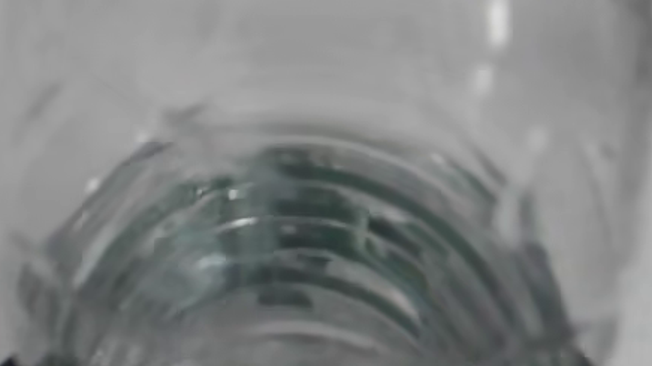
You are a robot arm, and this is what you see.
**Question:** Could you work out how far sideways the hand must move to line up with the bottle at (320,202) in centimetres? No need to be exact.
**Answer:** 1 right

**Question:** Estimate how much forward motion is left before the fingertips draw level with the bottle at (320,202). [centimetres] No need to be exact. Just the number.
**Answer:** 8

